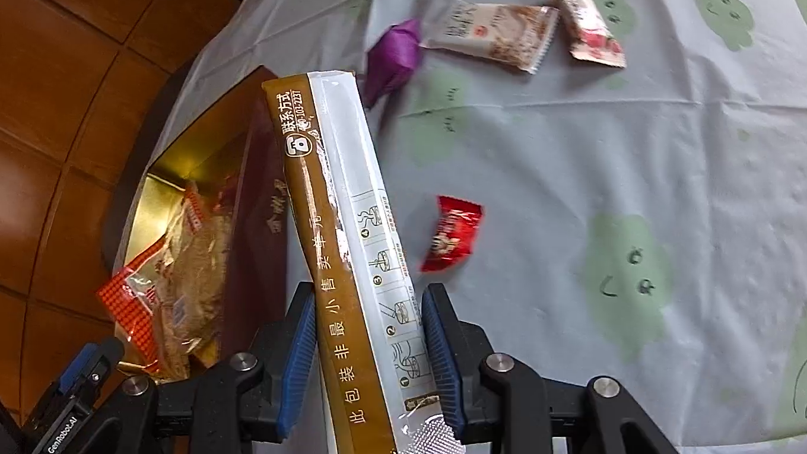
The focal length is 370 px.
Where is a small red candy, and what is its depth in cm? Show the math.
Location: (450, 234)
Endpoints: (433, 233), (474, 243)
Apparent size = √((474 − 433)² + (243 − 233)²) = 42 px
Physical size ≈ 2.1 cm
Depth = focal length × physical size / apparent size = 370 × 2.1 / 42 = 18.5 cm
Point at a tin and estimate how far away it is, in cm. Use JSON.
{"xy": [181, 160], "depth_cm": 43.2}
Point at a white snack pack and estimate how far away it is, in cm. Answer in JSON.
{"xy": [490, 33], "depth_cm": 20.8}
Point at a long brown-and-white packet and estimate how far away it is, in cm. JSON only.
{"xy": [345, 231], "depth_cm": 12.2}
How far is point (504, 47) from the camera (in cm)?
20.0
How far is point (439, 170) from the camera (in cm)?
21.1
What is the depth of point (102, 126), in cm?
81.9
